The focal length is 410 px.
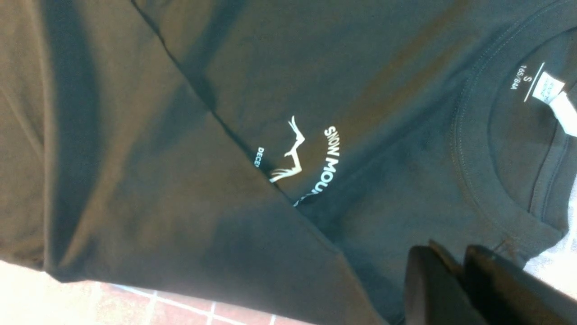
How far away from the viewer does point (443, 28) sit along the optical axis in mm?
298

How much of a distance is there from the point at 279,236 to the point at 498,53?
0.206 meters

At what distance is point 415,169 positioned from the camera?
29.9cm

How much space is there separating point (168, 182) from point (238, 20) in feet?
0.445

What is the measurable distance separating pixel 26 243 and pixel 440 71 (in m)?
0.344

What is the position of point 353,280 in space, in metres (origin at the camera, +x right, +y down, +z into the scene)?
(0.040, 0.079, 0.292)

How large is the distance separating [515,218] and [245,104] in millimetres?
212

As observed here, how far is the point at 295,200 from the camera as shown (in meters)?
0.308

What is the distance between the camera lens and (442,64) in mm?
298

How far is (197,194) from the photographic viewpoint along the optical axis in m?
0.315

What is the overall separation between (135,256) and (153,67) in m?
0.147

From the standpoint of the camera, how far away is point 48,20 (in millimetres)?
327

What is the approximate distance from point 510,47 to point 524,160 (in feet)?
0.266

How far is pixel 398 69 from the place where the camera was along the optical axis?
30.2cm

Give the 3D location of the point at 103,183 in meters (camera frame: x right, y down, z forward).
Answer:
(-0.150, 0.011, 0.321)

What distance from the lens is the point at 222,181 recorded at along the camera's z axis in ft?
1.031

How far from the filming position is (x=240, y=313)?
0.312 m

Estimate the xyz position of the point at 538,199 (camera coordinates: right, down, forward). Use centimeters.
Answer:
(16.7, 2.0, 28.4)
